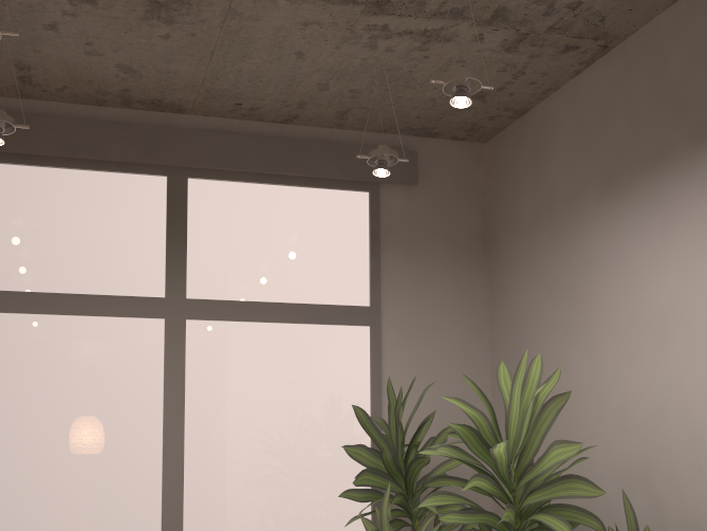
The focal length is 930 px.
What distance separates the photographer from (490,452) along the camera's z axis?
2.93m

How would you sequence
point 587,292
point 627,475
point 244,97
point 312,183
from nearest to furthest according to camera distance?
1. point 627,475
2. point 587,292
3. point 244,97
4. point 312,183

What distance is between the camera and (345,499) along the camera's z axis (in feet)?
14.6

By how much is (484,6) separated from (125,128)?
182 centimetres

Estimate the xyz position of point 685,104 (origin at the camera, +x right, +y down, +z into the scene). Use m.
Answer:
(1.19, -0.57, 3.45)

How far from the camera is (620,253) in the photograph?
3764 mm

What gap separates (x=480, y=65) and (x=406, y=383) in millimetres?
1581

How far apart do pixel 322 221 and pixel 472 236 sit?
82 centimetres

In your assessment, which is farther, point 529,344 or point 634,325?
point 529,344

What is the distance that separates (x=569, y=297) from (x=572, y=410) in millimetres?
495

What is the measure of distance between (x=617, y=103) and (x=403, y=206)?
4.33ft

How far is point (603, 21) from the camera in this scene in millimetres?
3698

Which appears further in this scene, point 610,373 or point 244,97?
point 244,97

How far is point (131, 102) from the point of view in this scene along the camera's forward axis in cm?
444

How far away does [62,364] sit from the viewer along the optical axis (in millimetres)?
4195

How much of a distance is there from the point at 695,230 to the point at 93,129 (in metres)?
2.69

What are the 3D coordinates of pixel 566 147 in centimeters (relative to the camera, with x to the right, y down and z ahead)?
(95, -52, 424)

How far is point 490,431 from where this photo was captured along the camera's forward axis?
3014 mm

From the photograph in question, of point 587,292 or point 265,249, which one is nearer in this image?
point 587,292

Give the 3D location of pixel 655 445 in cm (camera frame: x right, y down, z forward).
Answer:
(112, 67, 344)

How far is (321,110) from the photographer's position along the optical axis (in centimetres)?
458

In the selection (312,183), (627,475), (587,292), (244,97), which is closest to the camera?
(627,475)

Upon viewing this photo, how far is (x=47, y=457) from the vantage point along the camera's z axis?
409 cm
